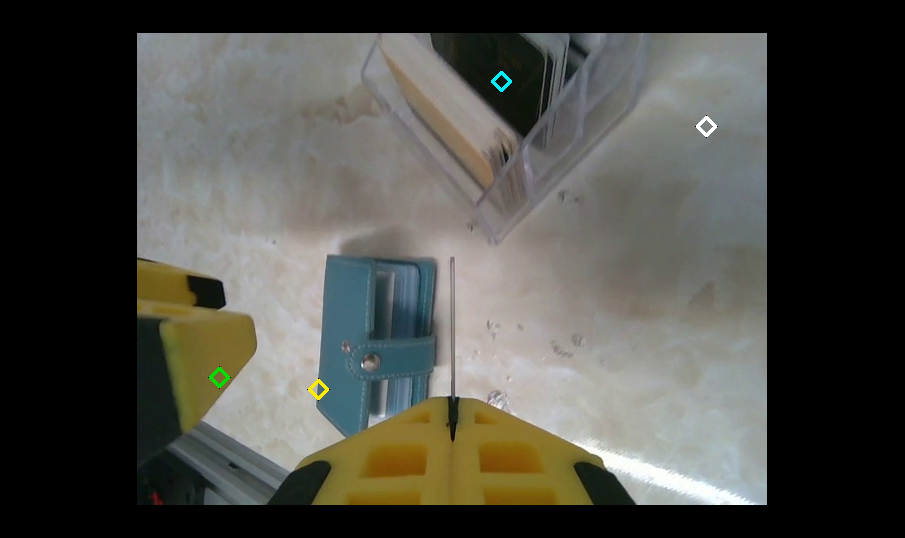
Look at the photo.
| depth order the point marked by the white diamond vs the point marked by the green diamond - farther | The point marked by the white diamond |
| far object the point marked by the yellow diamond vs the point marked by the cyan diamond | The point marked by the yellow diamond |
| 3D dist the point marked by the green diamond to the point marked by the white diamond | 21.1 cm |
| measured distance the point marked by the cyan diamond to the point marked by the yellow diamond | 21.6 cm |
